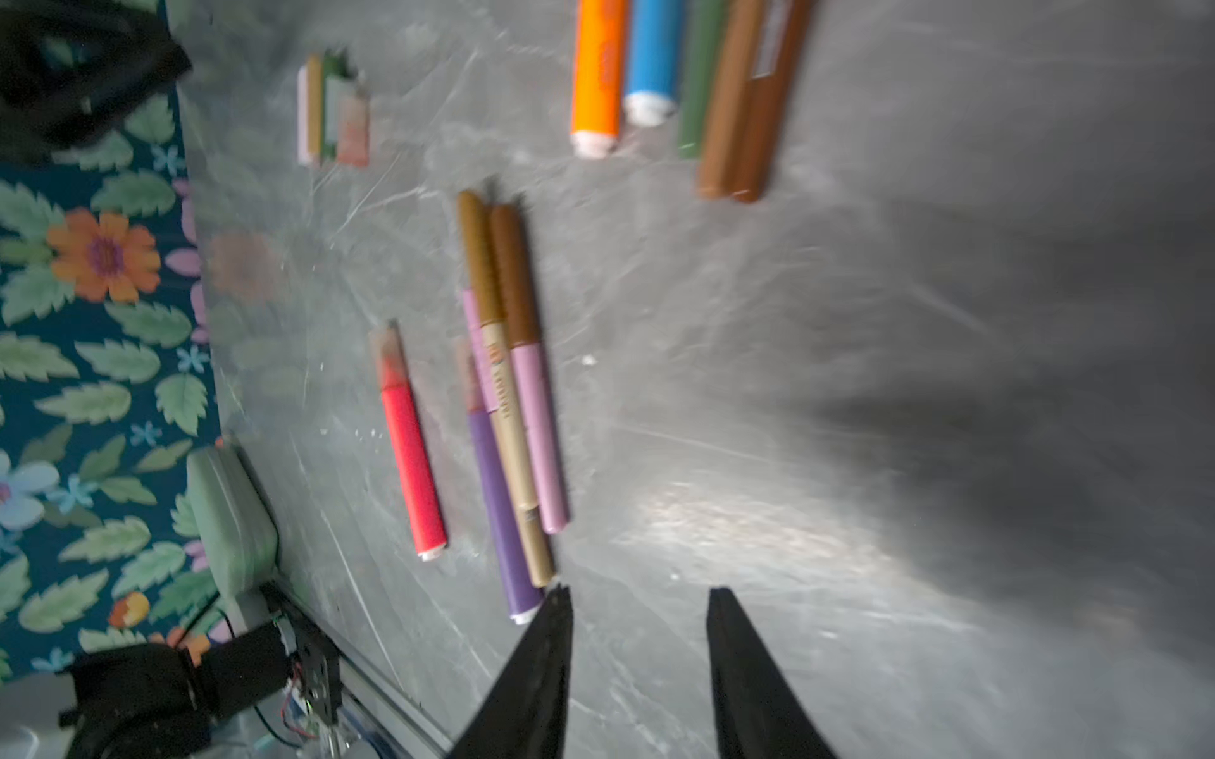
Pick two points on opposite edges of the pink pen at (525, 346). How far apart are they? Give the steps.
Physical size ≈ 13.8 cm
Edges: (501, 205), (557, 532)
Apparent size = sqrt((557 - 501)^2 + (532 - 205)^2) = 332 px
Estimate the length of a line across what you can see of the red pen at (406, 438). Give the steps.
Physical size ≈ 13.4 cm
Edges: (382, 329), (434, 558)
Apparent size = sqrt((434 - 382)^2 + (558 - 329)^2) = 235 px
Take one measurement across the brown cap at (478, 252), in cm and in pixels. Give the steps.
Physical size ≈ 5.7 cm
Edges: (468, 191), (490, 323)
Apparent size = sqrt((490 - 468)^2 + (323 - 191)^2) = 134 px
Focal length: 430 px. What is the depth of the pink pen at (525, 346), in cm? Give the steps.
Depth = focal length * physical size / apparent size = 430 * 13.8 / 332 = 17.9 cm
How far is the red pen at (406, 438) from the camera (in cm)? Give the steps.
Depth = focal length * physical size / apparent size = 430 * 13.4 / 235 = 24.5 cm
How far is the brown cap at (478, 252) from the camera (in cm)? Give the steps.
Depth = focal length * physical size / apparent size = 430 * 5.7 / 134 = 18.3 cm
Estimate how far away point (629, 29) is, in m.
0.15
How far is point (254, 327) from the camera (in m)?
0.44
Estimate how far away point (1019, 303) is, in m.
0.10
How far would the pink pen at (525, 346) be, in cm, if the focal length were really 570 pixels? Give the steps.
Depth = focal length * physical size / apparent size = 570 * 13.8 / 332 = 23.7 cm
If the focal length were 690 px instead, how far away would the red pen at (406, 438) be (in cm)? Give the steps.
Depth = focal length * physical size / apparent size = 690 * 13.4 / 235 = 39.3 cm
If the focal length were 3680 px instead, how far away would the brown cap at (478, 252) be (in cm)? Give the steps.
Depth = focal length * physical size / apparent size = 3680 * 5.7 / 134 = 156.5 cm
